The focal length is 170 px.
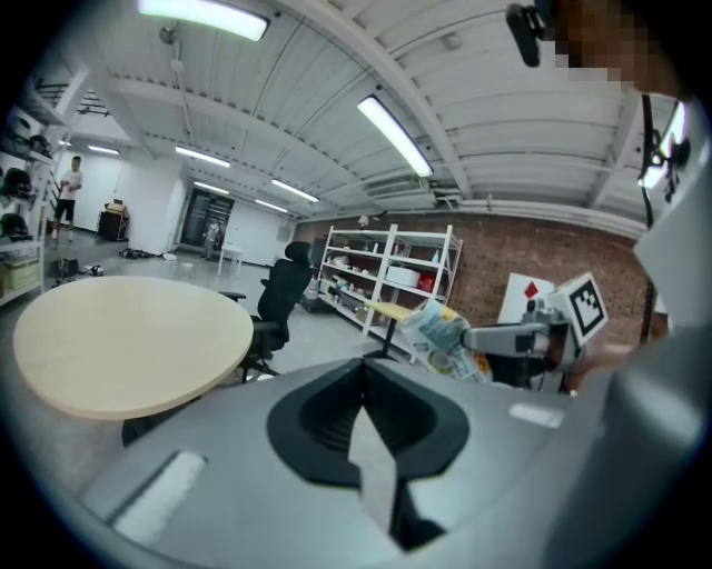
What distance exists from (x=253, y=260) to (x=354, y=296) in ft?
14.345

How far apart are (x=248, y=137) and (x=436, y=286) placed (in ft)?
12.544

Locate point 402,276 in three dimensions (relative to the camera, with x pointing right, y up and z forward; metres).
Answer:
(0.684, 0.008, 2.422)

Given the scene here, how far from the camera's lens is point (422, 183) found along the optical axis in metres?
2.228

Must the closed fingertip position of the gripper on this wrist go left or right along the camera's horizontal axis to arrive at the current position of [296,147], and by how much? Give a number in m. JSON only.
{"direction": "left", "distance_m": 0.935}

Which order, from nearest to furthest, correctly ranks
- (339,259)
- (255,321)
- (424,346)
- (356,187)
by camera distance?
(424,346) < (255,321) < (356,187) < (339,259)

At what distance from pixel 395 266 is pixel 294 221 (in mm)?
4516

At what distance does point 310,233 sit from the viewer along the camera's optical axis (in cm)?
583.7

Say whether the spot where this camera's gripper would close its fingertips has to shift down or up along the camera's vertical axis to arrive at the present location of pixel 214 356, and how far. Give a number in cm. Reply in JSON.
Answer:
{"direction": "down", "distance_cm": 17.8}

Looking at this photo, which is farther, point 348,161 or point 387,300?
point 387,300

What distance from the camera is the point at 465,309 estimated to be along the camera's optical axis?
2199 mm

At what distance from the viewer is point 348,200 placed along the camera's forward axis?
167.84 inches

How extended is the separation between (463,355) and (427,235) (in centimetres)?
231.5

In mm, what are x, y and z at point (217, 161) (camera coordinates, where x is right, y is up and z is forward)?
(-2592, 2156, 2193)

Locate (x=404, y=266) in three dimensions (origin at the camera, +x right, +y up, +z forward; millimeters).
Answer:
(890, 195, 2999)

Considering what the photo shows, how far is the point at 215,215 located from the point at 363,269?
542.6 cm

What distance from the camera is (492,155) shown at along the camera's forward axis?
1.339m

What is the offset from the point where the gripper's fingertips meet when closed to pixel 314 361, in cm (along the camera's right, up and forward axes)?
(-44.8, -84.3, 149.8)

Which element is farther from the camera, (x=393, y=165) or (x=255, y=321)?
(x=393, y=165)

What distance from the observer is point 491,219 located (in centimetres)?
206.9

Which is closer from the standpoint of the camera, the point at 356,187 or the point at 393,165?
the point at 393,165

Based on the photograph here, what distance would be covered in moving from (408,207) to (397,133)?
188.1 centimetres

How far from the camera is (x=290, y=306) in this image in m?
1.100

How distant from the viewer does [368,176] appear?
2855mm

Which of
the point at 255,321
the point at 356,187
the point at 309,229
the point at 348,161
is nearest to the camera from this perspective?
the point at 255,321

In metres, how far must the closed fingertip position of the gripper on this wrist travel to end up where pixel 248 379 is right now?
1.499

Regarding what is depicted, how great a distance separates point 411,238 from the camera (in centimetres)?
260.1
